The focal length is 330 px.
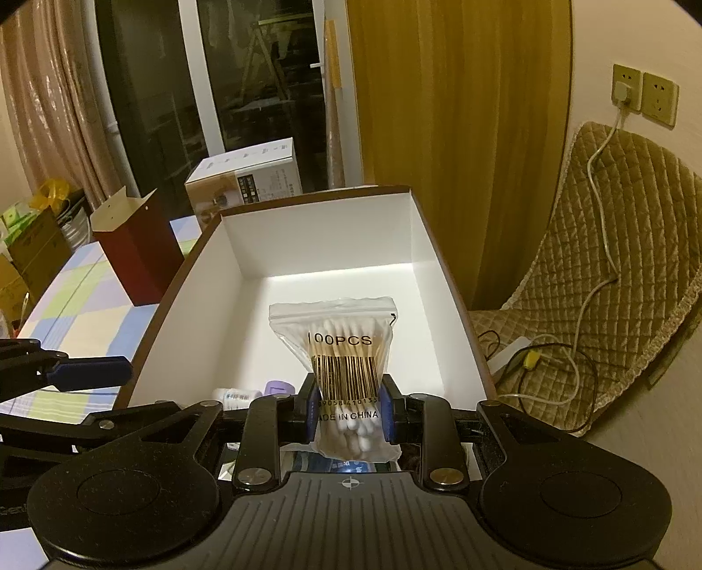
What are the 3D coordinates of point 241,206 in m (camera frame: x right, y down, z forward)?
(-0.138, -0.122, 0.389)

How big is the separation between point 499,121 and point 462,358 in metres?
0.61

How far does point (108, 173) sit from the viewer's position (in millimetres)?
1271

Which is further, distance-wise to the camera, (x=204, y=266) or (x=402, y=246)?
(x=402, y=246)

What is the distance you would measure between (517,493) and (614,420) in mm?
802

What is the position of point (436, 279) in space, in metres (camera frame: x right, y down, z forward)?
(0.078, -0.020, 0.290)

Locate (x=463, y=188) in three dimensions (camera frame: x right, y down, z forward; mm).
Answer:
(259, -261, 687)

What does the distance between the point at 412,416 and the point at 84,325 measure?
580 millimetres

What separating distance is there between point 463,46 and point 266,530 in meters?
0.72

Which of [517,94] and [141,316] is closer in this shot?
[141,316]

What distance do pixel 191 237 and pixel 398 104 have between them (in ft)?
1.58

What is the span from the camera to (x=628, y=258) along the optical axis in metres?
0.42

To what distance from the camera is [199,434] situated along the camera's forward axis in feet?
0.23

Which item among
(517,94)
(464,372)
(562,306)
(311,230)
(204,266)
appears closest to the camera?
(464,372)

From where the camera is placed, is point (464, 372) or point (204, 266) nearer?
point (464, 372)

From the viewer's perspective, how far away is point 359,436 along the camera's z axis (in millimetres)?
123

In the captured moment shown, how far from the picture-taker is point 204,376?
0.31 meters

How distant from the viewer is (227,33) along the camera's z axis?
119.7 cm

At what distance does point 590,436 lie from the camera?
626 mm

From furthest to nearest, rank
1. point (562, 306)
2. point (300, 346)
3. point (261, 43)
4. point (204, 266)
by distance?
point (261, 43) > point (562, 306) > point (204, 266) > point (300, 346)

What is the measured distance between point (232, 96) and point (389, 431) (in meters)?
1.89

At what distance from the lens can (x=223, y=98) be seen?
1.39m

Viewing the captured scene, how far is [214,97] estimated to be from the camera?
130.8 cm
